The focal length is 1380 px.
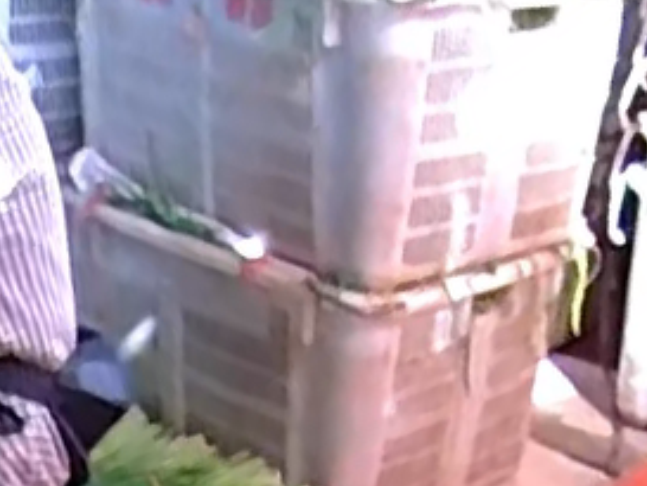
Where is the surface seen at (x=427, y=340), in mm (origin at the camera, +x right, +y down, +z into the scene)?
(118, 110, 1572)

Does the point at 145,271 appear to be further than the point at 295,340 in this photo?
Yes

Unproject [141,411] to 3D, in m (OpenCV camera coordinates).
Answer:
(-0.239, 0.221, 1.803)

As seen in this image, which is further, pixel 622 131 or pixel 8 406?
pixel 622 131

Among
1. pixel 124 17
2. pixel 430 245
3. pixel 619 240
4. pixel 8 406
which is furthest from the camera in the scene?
pixel 619 240

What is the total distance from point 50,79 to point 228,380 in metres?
0.494

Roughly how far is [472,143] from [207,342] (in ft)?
1.356

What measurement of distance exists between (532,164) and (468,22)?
0.246m

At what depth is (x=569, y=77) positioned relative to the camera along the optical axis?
1.609m

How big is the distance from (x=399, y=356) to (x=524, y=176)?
10.24 inches

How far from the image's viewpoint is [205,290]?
5.465 feet

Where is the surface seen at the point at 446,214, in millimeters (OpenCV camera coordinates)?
(135, -31, 1527)

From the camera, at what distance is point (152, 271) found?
172.3cm

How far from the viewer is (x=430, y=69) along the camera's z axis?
142.5 centimetres

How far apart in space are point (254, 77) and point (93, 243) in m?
0.376

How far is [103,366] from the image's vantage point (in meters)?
1.203

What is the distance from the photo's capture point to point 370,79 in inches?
56.14

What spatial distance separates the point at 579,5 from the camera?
1555 millimetres

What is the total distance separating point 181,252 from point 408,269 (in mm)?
310

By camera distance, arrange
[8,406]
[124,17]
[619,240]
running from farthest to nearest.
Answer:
[619,240]
[124,17]
[8,406]

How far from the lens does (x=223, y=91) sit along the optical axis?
1582mm

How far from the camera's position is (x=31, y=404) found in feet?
3.586

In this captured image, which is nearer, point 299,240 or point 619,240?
point 299,240
